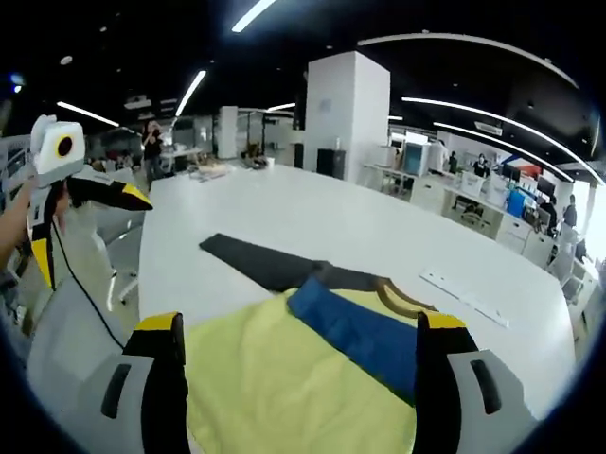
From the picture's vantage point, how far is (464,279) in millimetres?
395

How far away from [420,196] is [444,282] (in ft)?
6.634

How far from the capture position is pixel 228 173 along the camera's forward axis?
1.391 metres

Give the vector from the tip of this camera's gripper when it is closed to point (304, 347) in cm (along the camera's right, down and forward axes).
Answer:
(-0.4, 12.3, 13.4)

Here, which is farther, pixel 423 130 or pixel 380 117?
pixel 423 130

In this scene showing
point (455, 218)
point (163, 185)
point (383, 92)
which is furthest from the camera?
point (455, 218)

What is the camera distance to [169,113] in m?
5.075

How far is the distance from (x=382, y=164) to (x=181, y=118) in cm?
660.6

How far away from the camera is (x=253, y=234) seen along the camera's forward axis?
1.893ft

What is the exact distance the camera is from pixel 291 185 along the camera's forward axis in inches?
43.71

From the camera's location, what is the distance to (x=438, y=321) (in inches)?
3.09

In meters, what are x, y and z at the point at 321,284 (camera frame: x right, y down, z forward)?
(0.044, 0.114, 0.395)

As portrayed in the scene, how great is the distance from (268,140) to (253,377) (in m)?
7.135

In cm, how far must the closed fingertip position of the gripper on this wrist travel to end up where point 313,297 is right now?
24.2

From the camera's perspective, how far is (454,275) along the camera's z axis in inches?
16.32

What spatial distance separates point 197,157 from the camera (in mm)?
4804

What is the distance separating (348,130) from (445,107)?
405.0 centimetres

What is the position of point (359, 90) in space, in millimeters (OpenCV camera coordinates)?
(865, -2003, 2315)

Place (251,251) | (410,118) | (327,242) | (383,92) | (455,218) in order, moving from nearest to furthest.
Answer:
(251,251)
(327,242)
(383,92)
(455,218)
(410,118)

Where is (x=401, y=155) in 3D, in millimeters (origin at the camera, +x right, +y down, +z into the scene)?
(1328, -944, 2244)

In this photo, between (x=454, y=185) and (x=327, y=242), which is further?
(x=454, y=185)

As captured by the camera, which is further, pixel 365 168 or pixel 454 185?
pixel 365 168

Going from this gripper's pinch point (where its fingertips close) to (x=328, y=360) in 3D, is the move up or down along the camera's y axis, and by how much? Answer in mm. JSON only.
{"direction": "down", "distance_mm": 135}

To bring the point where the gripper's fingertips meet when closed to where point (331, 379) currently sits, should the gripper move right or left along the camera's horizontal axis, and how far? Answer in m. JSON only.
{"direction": "right", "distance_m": 0.032}

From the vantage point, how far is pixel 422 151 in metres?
1.854

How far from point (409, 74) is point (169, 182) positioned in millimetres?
4162

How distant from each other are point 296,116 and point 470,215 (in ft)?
13.741
